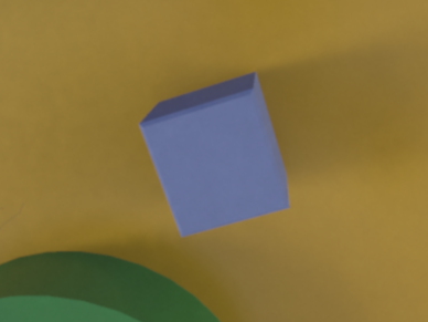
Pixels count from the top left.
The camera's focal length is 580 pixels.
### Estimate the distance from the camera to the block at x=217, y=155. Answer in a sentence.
I'd say 0.120 meters.

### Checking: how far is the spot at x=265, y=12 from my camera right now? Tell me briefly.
Somewhere near 0.134 meters.

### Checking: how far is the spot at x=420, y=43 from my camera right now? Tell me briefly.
Roughly 0.133 meters from the viewpoint.

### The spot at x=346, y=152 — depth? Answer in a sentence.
That's 0.142 meters.

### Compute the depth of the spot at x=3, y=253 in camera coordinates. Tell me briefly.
About 0.159 meters from the camera.

